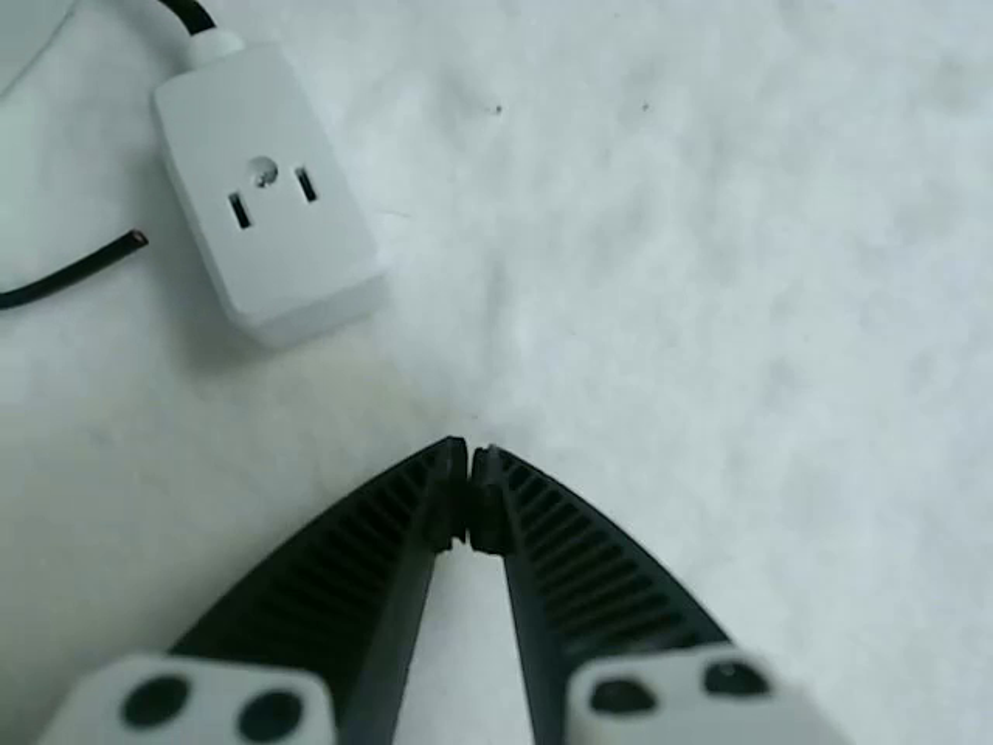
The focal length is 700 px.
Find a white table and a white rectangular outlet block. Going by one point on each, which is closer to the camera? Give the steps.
White table: at (745, 235), depth: about 14.7 cm
White rectangular outlet block: at (272, 193), depth: about 12.5 cm
Comparison: 12.5 < 14.7
Closer: white rectangular outlet block
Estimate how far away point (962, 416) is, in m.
0.144
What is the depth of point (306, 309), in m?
0.127
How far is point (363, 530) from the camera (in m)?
0.103
